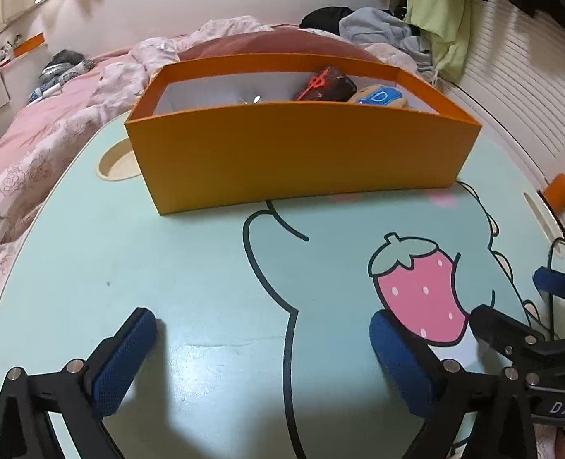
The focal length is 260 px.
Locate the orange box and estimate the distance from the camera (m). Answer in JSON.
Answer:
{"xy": [297, 156], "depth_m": 0.136}

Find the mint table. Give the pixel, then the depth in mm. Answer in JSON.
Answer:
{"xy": [190, 276], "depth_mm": 124}

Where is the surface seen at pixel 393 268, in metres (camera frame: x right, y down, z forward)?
(0.064, 0.022, 0.135)

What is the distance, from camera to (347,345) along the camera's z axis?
107 mm

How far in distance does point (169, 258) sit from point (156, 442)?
0.097 meters

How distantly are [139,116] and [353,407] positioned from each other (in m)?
0.181

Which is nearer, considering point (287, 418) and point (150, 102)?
point (287, 418)

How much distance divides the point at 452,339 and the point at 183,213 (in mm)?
177

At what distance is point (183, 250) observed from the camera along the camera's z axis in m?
0.134

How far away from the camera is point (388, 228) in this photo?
0.154m

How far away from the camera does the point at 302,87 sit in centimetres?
21.9

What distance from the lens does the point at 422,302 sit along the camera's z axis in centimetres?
12.2

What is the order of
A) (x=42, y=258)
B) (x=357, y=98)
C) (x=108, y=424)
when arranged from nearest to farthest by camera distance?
1. (x=108, y=424)
2. (x=42, y=258)
3. (x=357, y=98)

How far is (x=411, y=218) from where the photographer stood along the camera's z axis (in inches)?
6.36

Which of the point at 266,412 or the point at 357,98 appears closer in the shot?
the point at 266,412

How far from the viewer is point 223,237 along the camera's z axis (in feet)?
0.463

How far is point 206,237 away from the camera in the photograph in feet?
0.462

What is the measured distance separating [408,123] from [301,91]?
0.426 feet

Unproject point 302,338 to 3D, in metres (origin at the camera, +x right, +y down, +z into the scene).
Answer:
(0.010, 0.049, 0.108)
